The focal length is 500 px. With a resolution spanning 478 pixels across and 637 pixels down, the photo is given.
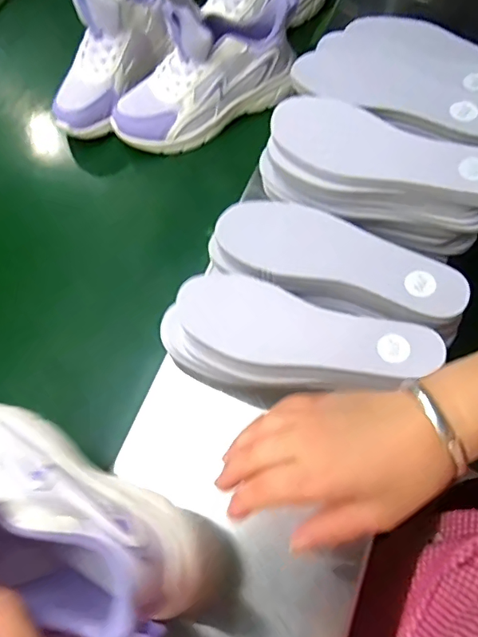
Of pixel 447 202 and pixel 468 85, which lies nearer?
pixel 447 202

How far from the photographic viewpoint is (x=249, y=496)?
0.261 metres

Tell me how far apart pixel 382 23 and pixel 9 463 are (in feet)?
2.128

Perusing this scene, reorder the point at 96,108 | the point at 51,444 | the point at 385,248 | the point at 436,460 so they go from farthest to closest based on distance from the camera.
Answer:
1. the point at 96,108
2. the point at 385,248
3. the point at 51,444
4. the point at 436,460

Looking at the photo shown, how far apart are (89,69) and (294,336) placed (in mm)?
469

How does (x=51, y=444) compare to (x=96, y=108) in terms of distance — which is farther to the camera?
(x=96, y=108)

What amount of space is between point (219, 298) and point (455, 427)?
0.256 metres

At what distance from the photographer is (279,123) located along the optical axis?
50.2 centimetres

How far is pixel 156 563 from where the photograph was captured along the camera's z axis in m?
0.316

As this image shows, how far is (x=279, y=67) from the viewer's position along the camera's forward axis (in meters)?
0.643

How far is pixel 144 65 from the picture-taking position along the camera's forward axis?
0.685 metres

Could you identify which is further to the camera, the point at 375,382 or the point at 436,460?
the point at 375,382

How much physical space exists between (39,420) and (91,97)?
17.72 inches

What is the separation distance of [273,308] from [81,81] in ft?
1.405

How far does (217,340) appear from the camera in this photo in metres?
0.436

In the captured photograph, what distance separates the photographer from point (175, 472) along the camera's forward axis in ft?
1.556

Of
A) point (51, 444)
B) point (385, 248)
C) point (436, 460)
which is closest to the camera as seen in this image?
point (436, 460)

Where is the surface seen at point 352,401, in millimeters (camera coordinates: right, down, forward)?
(64, 48, 279)

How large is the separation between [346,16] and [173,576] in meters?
1.052

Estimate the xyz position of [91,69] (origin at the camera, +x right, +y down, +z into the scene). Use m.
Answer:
(-0.190, -0.319, 0.649)

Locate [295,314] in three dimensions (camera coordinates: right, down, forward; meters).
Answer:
(0.050, -0.003, 0.438)

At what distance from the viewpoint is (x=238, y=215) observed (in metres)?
0.484

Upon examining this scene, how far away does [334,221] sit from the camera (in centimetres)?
47.8
